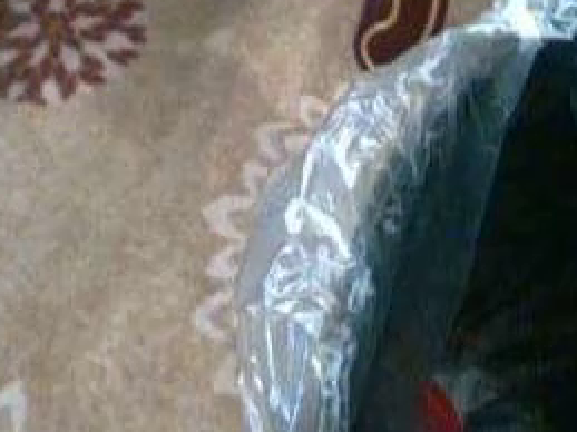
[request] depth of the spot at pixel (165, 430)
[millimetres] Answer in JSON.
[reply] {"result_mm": 575}
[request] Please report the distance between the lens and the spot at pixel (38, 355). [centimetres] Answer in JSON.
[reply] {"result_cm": 60.9}
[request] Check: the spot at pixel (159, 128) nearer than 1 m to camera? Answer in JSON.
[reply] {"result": true}
